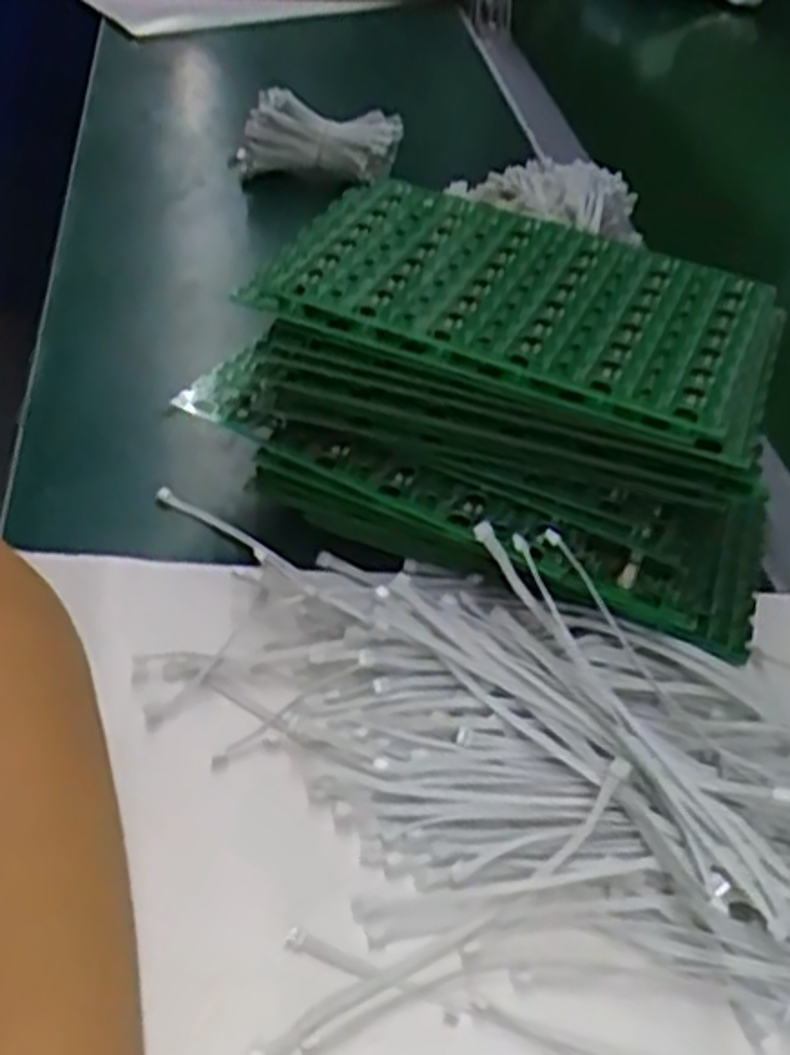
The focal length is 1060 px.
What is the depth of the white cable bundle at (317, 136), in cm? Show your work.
Edge pixels: (243, 130), (392, 164)
Actual size ≈ 11.4 cm
Size in the image = sqrt((392 - 243)^2 + (164 - 130)^2) = 153 px
Depth = focal length * actual size / size in the image = 1060 * 11.4 / 153 = 79.0 cm
